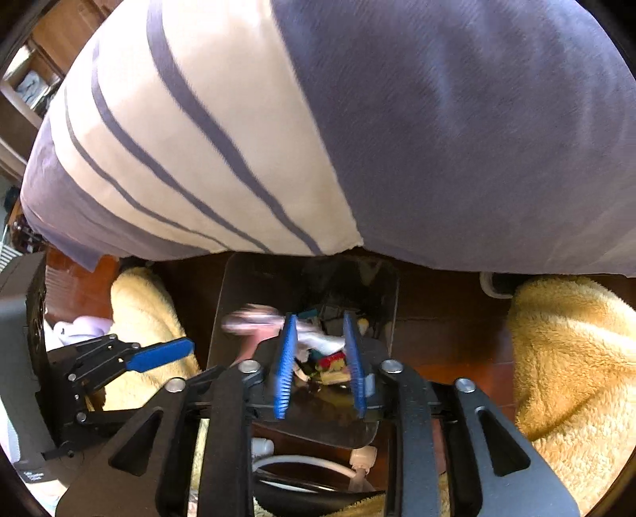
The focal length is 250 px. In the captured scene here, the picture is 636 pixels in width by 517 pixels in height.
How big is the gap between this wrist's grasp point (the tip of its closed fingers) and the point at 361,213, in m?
0.07

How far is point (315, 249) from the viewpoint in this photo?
0.22 m

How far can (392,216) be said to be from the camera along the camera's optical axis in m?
0.14

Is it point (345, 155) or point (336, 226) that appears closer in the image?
point (345, 155)

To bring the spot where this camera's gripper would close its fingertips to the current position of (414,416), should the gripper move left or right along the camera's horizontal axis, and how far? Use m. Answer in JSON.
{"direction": "right", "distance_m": 0.024}

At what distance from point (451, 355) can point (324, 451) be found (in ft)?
0.99

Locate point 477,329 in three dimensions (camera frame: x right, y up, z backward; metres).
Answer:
(0.309, -0.129, -0.384)

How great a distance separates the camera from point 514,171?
73mm

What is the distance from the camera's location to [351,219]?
0.15 m

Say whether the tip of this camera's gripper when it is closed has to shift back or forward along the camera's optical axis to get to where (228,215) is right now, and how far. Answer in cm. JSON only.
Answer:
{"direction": "forward", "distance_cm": 3.5}

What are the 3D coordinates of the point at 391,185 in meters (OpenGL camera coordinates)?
(0.035, 0.036, -0.108)

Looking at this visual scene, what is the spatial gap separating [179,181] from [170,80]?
0.07 meters

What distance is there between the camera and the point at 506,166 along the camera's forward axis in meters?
0.07

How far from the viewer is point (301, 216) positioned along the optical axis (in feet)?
0.52

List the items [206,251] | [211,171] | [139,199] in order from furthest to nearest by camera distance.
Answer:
1. [206,251]
2. [139,199]
3. [211,171]

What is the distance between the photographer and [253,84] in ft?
0.22

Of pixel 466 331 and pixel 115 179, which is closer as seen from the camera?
pixel 115 179

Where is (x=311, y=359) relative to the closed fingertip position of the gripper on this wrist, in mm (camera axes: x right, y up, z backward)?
(-11, -135, -276)

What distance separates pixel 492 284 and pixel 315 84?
48.8 centimetres

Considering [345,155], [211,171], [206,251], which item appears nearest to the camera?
[345,155]

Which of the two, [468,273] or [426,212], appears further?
[468,273]

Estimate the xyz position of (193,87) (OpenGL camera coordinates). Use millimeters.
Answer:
(-47, 66, -66)

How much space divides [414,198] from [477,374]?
433mm

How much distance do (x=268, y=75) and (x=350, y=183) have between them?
65 millimetres

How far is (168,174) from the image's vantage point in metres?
0.12

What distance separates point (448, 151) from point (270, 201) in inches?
3.94

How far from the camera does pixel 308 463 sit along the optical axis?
31.3cm
